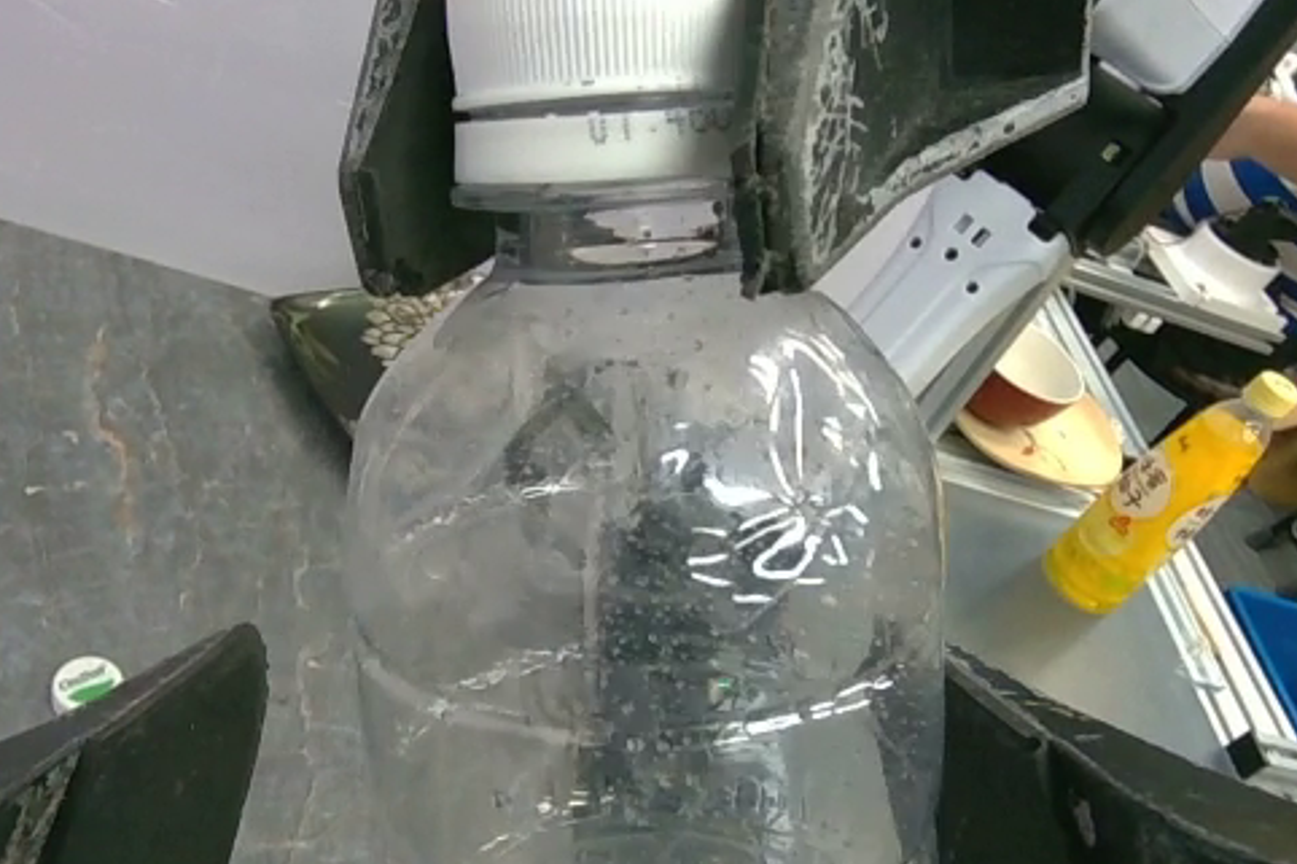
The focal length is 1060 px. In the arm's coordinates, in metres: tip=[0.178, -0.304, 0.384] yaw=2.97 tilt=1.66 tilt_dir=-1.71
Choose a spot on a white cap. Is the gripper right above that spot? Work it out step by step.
White cap: pixel (590, 6)
Spot straight below the gripper: (566, 641)
Error right in the image: about -0.023 m (measured parallel to the ground, though from here the point appears right of the landing spot)
Error up in the image: about -0.005 m (measured parallel to the ground, though from here the point appears above the landing spot)
Image right, in the arm's axes = (cos(yaw), sin(yaw)) = (cos(2.97), sin(2.97)) = (-0.985, 0.171)
Image up, in the arm's axes = (-sin(yaw), cos(yaw)) = (-0.171, -0.985)
Move = error right * image right + error up * image up = -0.023 * (-0.985, 0.171) + (-0.005) * (-0.171, -0.985) = (0.024, 0.001) m
Target = tip + move = (0.178, -0.304) + (0.024, 0.001) = (0.202, -0.303) m
Distance to move = sqrt(0.024^2 + 0.001^2) = 0.024 m
Lined up (within 0.02 m)? 0.024 >= 0.02, so no
